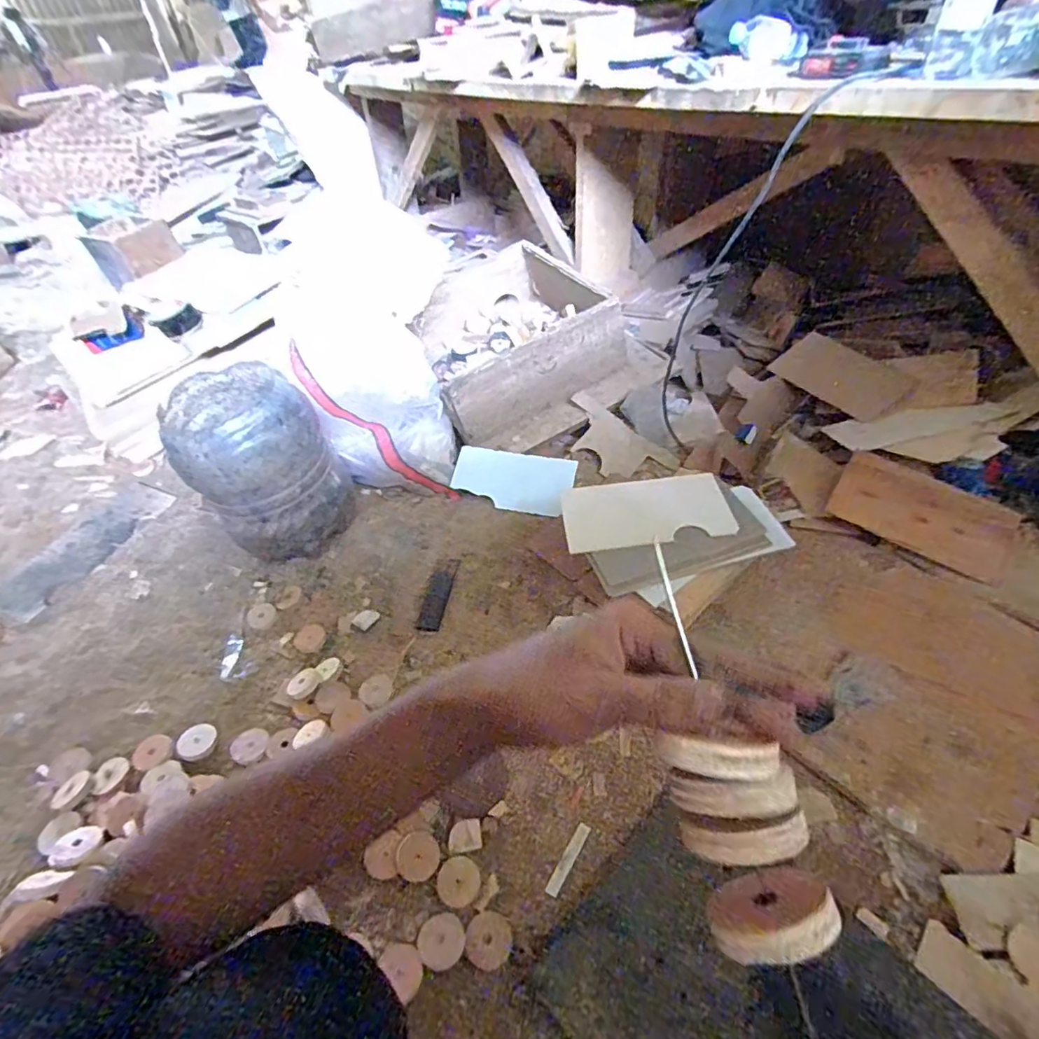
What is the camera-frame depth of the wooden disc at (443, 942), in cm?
61.7
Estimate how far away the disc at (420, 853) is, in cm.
67.8
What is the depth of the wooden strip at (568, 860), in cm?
66.8
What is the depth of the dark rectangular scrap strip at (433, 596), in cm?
97.7
